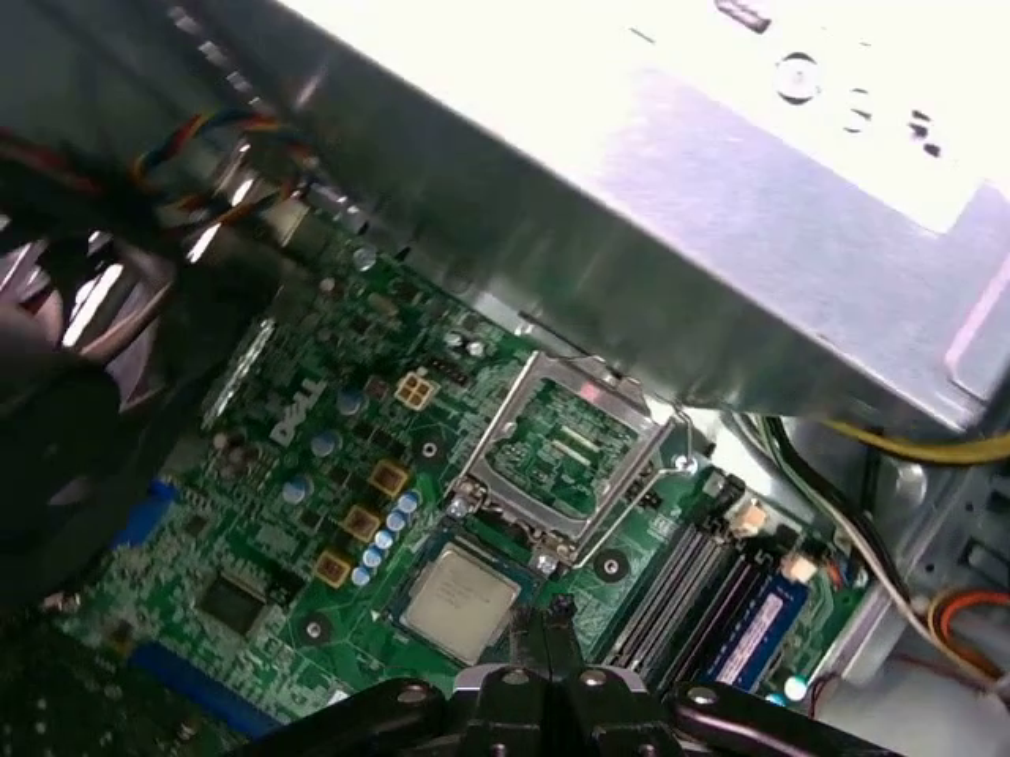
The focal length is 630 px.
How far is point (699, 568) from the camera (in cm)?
21.3
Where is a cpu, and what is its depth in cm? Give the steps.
Position in the image: (460, 596)
Edge pixels: (434, 644), (488, 563)
Apparent span = sqrt((488 - 434)**2 + (644 - 563)**2) = 97 px
Real span ~ 3.5 cm
Depth = focal length * real span / apparent span = 630 * 3.5 / 97 = 22.7 cm
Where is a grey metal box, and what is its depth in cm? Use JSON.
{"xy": [758, 190], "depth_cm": 7.6}
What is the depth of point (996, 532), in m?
0.219
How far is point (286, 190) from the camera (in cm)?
17.4
